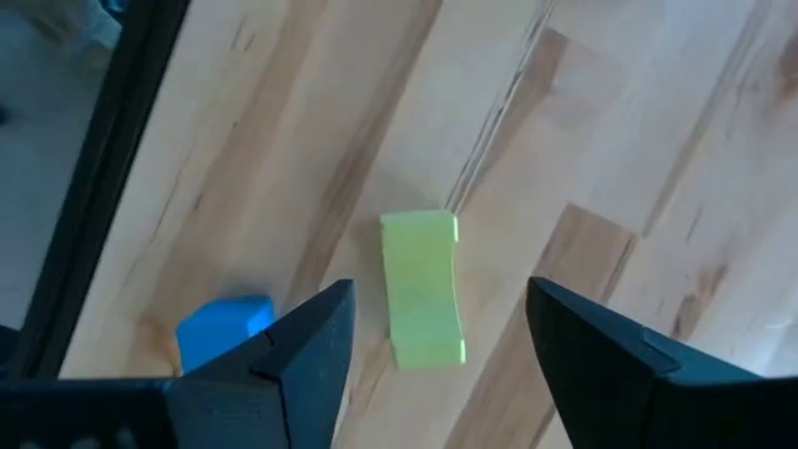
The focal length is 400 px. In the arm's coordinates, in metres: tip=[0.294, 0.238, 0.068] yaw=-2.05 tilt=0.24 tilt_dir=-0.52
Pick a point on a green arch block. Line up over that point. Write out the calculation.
Green arch block: pixel (422, 289)
Where the gripper would land: (431, 256)
Offset right in the picture ≈ -0.004 m
Offset up in the picture ≈ -0.013 m
Picture right, in the arm's axes = (cos(yaw), sin(yaw)) = (cos(-2.05), sin(-2.05)) = (-0.461, -0.887)
Picture up, in the arm's axes = (-sin(yaw), cos(yaw)) = (0.887, -0.461)
Move = offset right × picture right + offset up × picture up = -0.004 × (-0.461, -0.887) + (-0.013) × (0.887, -0.461) = (-0.010, 0.010) m
Target = tip + move = (0.294, 0.238) + (-0.010, 0.010) = (0.284, 0.248) m
Length of the move = √((-0.010)² + 0.010²) = 0.014 m
Lined up before the move (within 0.02 m)? 0.014 < 0.02, so yes
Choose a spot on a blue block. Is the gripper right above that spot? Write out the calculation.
Blue block: pixel (225, 336)
Where the gripper would land: (431, 256)
Offset right in the picture ≈ -0.081 m
Offset up in the picture ≈ -0.030 m
Picture right, in the arm's axes = (cos(yaw), sin(yaw)) = (cos(-2.05), sin(-2.05)) = (-0.461, -0.887)
Picture up, in the arm's axes = (-sin(yaw), cos(yaw)) = (0.887, -0.461)
Move = offset right × picture right + offset up × picture up = -0.081 × (-0.461, -0.887) + (-0.030) × (0.887, -0.461) = (0.011, 0.086) m
Target = tip + move = (0.294, 0.238) + (0.011, 0.086) = (0.305, 0.324) m
Length of the move = √(0.011² + 0.086²) = 0.087 m
Lined up (within 0.02 m)? 0.087 ≥ 0.02, so no
